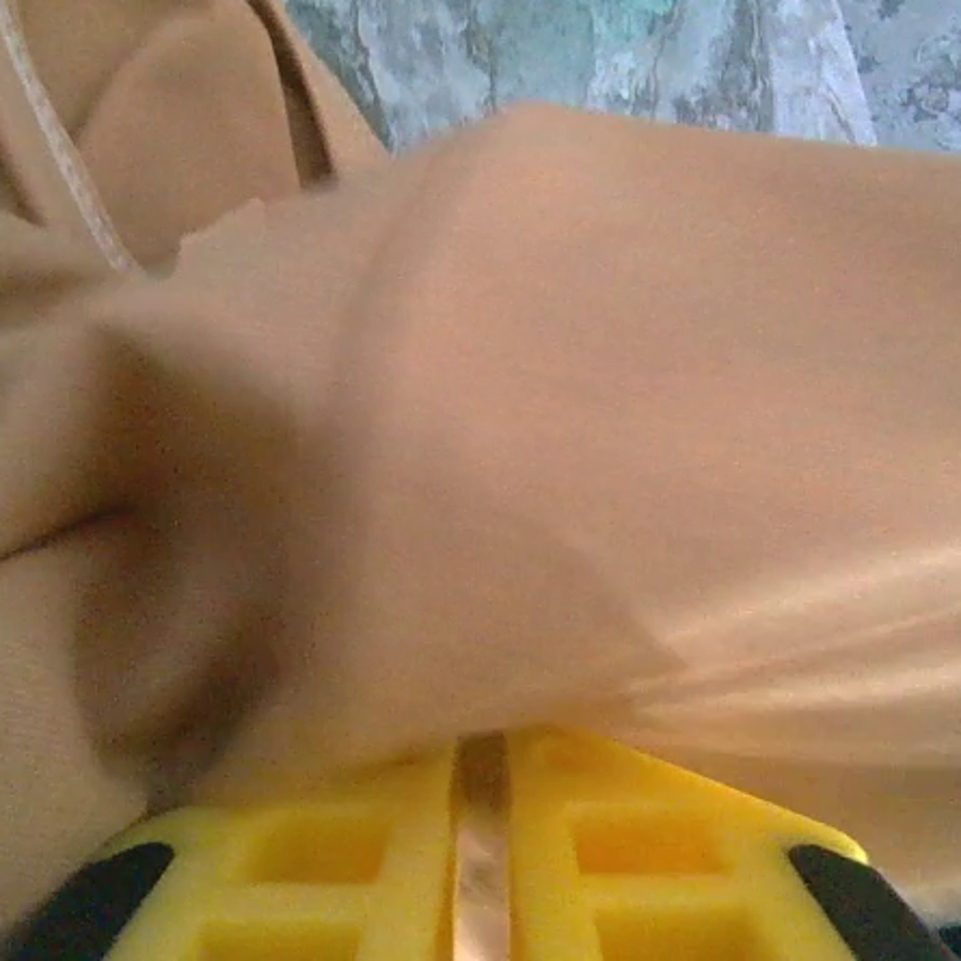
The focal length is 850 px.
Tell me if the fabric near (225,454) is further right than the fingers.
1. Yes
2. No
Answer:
2. No
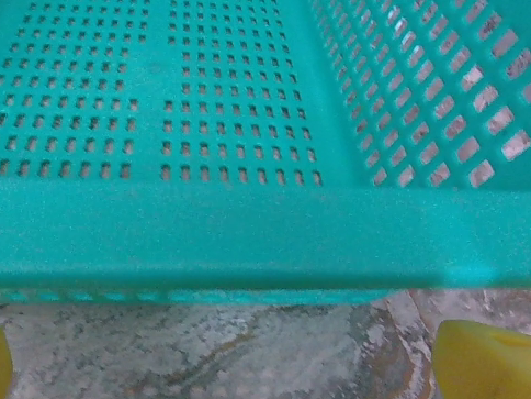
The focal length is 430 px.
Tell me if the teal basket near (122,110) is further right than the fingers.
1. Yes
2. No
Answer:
2. No
